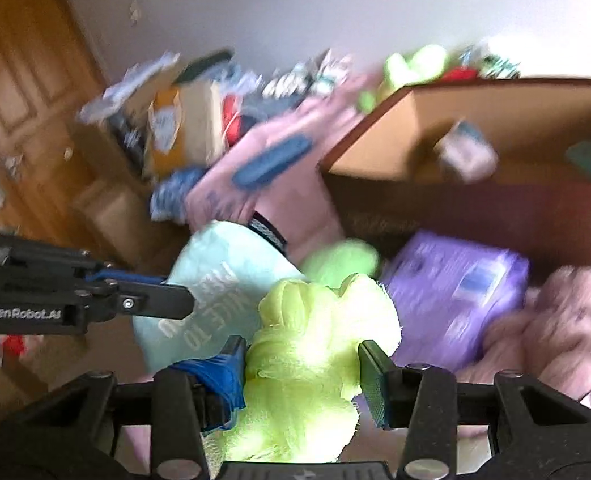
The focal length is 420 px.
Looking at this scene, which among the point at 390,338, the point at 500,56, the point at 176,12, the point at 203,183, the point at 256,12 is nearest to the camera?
the point at 390,338

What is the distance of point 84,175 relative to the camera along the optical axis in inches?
91.71

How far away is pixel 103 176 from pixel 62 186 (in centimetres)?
113.6

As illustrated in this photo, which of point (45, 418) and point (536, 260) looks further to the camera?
point (536, 260)

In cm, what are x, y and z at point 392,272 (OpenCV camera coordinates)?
(7.1, 2.4, 30.4)

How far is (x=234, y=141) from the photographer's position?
3.016 ft

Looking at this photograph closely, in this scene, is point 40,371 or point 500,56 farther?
point 40,371

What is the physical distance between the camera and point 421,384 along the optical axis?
83 mm

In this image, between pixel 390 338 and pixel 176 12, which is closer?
pixel 390 338

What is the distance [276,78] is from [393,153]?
0.704 meters

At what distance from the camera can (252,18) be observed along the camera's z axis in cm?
105.4

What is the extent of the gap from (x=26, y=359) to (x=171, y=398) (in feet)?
7.611

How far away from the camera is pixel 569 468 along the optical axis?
0.157ft

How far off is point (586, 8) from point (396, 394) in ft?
2.235

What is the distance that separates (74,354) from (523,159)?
2.102 meters

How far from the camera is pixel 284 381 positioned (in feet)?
0.405

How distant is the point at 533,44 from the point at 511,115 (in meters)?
0.286

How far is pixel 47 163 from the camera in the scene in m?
2.173

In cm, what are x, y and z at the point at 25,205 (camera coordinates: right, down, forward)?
(-160.2, -20.3, 213.1)

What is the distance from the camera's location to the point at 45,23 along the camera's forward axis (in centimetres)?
191.2

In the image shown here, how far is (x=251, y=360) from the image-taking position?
0.421ft

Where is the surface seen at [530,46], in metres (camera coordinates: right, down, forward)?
(0.394, -0.328, 0.579)

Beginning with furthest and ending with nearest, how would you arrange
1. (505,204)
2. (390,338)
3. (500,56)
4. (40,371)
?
(40,371) → (500,56) → (505,204) → (390,338)
